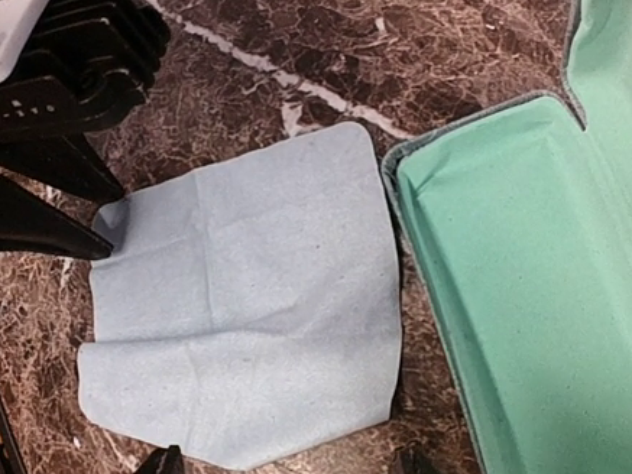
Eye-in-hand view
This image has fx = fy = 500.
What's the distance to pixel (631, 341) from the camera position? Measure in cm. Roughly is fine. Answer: 13 cm from the camera.
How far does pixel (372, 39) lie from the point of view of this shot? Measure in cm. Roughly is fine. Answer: Roughly 19 cm.
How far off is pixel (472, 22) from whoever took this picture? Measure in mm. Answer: Looks like 181 mm.
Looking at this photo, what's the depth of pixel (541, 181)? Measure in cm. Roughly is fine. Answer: Pixel (541, 181) sits about 15 cm away.
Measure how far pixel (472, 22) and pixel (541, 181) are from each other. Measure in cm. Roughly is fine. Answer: I'd say 7 cm.
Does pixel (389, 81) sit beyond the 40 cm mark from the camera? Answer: Nope
